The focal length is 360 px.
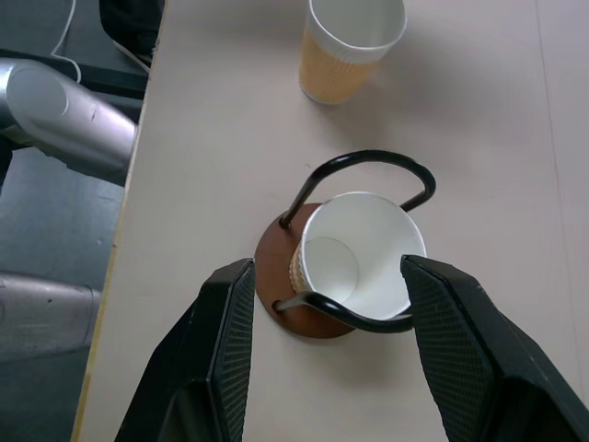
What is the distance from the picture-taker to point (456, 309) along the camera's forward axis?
2.83 inches

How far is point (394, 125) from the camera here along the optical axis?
0.339 meters

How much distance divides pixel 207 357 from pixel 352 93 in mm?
300

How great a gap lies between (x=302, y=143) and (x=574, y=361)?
1.044 ft

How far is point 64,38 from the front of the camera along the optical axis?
1.049 m

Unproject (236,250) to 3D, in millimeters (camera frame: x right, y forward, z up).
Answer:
(-41, 279, -24)

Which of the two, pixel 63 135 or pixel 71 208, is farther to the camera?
pixel 71 208

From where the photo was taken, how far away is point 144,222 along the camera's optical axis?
269 mm

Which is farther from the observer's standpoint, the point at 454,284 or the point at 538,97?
the point at 538,97

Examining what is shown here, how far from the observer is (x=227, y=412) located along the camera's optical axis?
0.066m

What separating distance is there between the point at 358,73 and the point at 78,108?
1.064 ft

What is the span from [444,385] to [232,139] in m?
0.259

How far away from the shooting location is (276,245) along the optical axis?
28.2 cm

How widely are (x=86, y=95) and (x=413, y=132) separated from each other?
0.375m

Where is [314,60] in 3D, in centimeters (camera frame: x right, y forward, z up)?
(1.9, 28.2, 12.4)

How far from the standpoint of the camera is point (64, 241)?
933mm

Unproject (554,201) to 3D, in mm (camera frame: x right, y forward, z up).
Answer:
(266, 361, 18)

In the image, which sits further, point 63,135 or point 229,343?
point 63,135

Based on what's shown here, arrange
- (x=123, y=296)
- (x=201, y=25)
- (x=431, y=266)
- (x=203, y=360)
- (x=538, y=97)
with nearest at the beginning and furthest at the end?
1. (x=203, y=360)
2. (x=431, y=266)
3. (x=123, y=296)
4. (x=201, y=25)
5. (x=538, y=97)

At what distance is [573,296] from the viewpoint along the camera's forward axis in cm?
34.4

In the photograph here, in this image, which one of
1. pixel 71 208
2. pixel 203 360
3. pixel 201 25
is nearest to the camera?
pixel 203 360

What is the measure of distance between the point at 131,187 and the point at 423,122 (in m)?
0.267

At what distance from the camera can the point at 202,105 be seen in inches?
11.93
